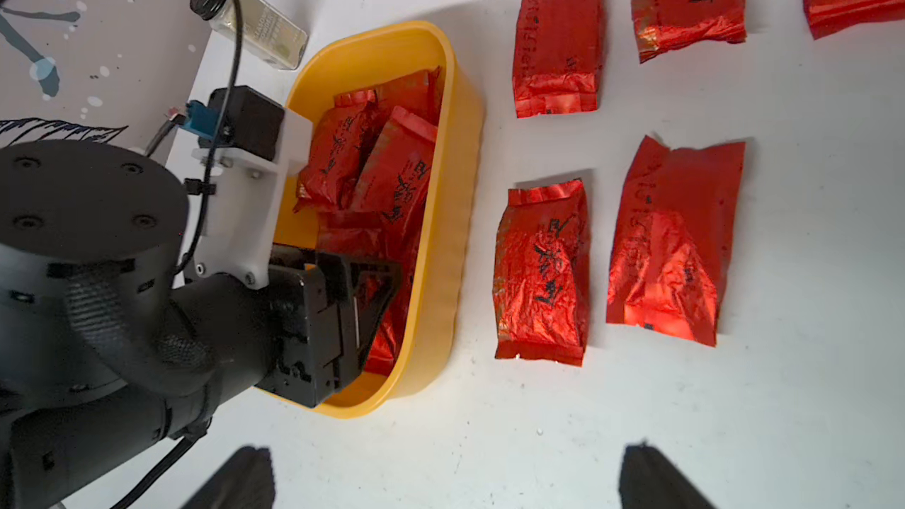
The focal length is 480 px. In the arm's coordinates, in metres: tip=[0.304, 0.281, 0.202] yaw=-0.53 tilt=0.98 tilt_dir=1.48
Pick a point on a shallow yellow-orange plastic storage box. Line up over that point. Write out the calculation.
Shallow yellow-orange plastic storage box: pixel (366, 59)
Spot straight below the gripper: (641, 434)
Gap right in the image: about -0.163 m
Gap up in the image: about 0.251 m
Image right, in the arm's axes = (cos(yaw), sin(yaw)) = (cos(-0.53), sin(-0.53)) = (0.863, -0.506)
Image up, in the arm's axes = (-sin(yaw), cos(yaw)) = (0.506, 0.863)
Move = gap right * image right + gap up * image up = -0.163 * (0.863, -0.506) + 0.251 * (0.506, 0.863) = (-0.014, 0.299) m
New position = tip + move = (0.304, 0.281) + (-0.014, 0.299) = (0.290, 0.580) m
Length of the move = sqrt((-0.014)^2 + 0.299^2) = 0.299 m
Lined up already (within 0.02 m)? 0.299 >= 0.02, so no
